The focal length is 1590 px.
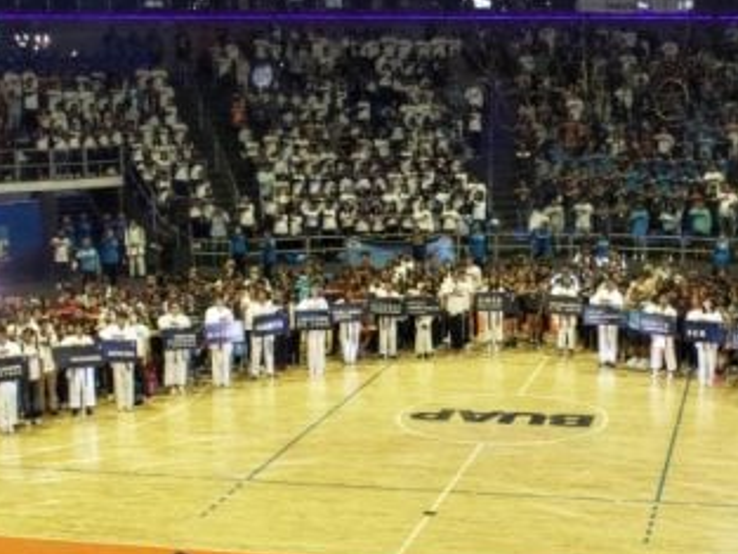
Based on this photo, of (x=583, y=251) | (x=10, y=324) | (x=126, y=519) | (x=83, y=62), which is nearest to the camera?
(x=126, y=519)

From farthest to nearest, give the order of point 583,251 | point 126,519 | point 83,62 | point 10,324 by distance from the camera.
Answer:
1. point 83,62
2. point 583,251
3. point 10,324
4. point 126,519

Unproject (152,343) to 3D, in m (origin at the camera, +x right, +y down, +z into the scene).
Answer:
(-3.59, 1.09, 26.96)

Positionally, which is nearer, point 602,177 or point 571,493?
point 571,493

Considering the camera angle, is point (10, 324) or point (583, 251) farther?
point (583, 251)

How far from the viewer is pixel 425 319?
28833 mm

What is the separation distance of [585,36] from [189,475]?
23201mm

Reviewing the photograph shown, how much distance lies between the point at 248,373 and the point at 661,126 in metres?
14.5

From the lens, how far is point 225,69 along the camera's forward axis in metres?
41.0

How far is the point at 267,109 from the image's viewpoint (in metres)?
39.6

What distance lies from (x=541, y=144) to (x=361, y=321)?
10916mm

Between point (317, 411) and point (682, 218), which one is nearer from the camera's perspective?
point (317, 411)

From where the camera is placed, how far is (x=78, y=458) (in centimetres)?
2252

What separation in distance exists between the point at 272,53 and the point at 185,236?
7239mm

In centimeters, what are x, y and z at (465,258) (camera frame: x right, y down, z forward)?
(208, -40, 3422)

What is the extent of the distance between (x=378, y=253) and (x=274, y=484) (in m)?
14.3

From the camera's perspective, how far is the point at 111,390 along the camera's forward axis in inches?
1055

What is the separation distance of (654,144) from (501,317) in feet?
31.9

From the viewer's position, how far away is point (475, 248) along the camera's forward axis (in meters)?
34.3

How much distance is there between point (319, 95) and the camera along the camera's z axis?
3984 centimetres

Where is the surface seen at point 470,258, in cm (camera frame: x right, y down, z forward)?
(218, -40, 3417)

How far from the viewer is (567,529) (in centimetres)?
1874

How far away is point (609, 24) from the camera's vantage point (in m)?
41.2
